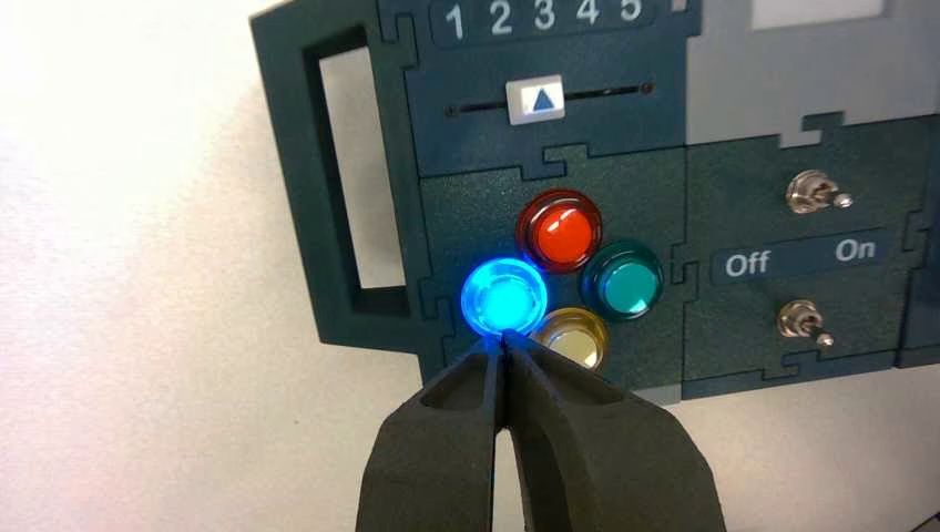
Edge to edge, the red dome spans 30 millimeters.
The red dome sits 171 millimeters from the camera.
